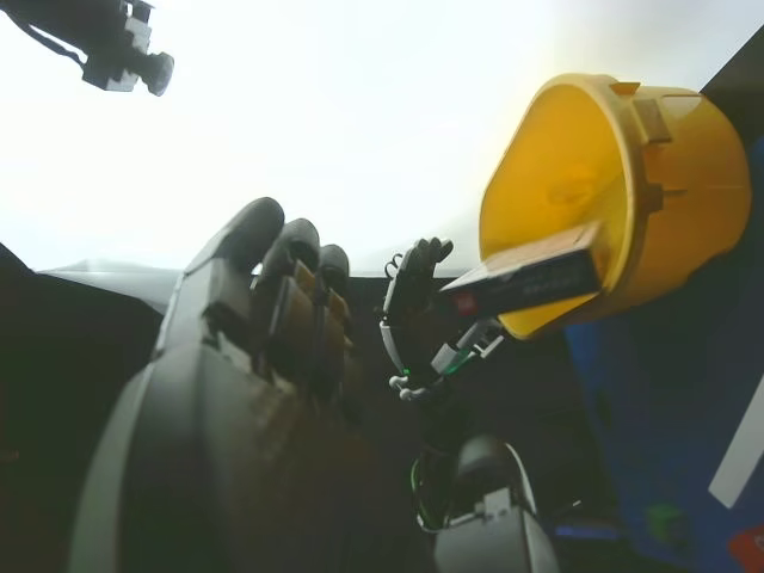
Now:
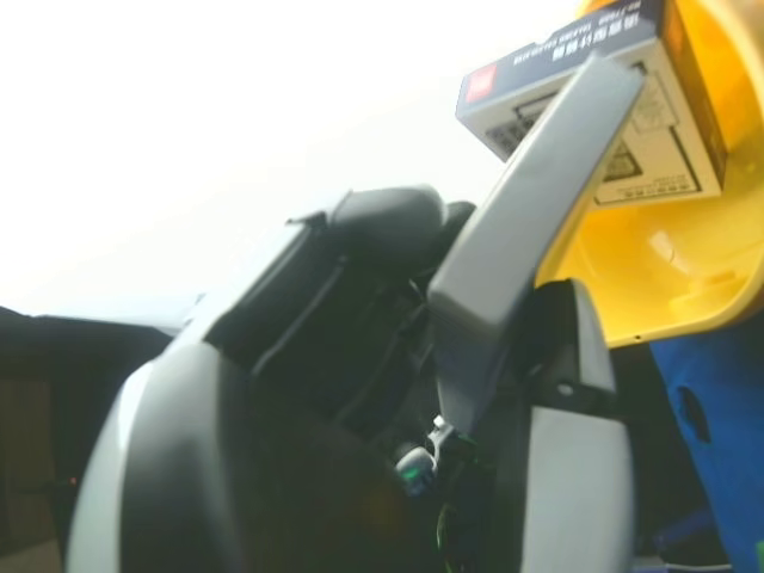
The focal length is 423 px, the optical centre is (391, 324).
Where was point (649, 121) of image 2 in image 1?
hidden
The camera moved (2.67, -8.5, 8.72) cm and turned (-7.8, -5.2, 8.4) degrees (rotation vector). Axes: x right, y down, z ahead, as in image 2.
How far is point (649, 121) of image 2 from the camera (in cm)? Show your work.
In image 1: hidden, so can't triangulate
Estimated depth ≈ 21.0 cm
